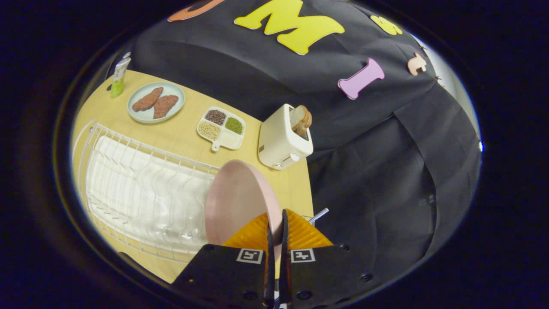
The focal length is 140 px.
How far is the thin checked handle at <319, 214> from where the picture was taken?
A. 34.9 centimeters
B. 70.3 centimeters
A
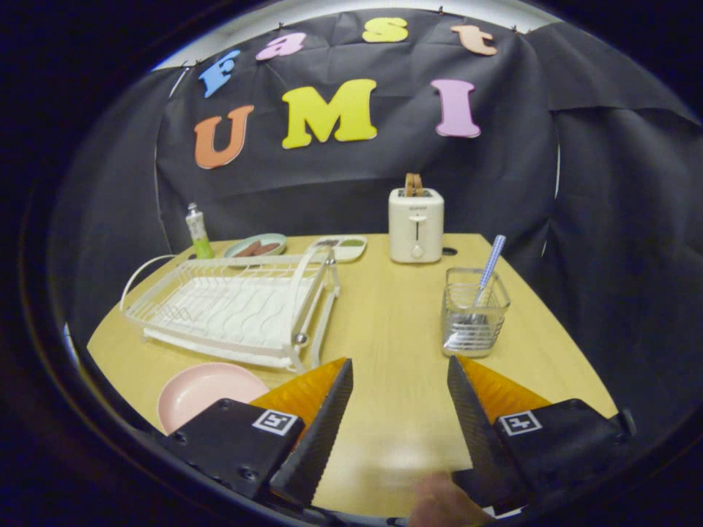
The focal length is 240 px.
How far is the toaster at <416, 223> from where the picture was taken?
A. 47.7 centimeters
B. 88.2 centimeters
A
